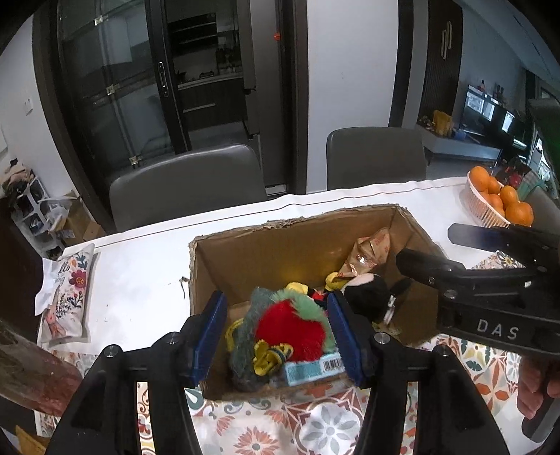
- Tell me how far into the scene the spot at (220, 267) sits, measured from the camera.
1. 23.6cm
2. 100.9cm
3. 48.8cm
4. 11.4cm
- 1.
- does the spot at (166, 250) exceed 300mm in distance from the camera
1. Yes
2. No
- 1.
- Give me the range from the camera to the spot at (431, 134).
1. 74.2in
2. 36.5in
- 1.
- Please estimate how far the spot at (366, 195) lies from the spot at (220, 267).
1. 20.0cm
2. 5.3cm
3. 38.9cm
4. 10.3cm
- 3.
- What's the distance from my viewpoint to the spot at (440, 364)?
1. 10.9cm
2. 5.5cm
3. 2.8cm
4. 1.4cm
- 2.
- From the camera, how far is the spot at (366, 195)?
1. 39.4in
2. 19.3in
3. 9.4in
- 2.
